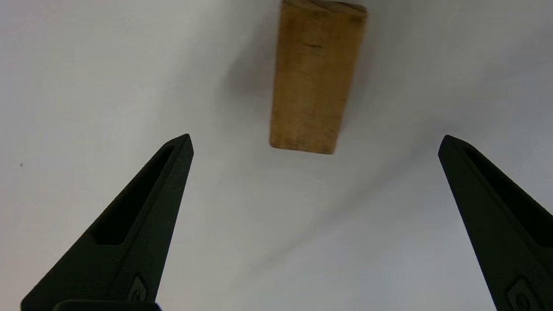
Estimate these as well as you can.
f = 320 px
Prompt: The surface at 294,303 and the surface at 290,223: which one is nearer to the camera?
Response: the surface at 290,223

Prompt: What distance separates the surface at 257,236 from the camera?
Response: approximately 243 millimeters

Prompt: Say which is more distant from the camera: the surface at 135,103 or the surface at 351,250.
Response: the surface at 351,250

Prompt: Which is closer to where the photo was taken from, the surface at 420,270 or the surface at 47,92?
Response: the surface at 47,92

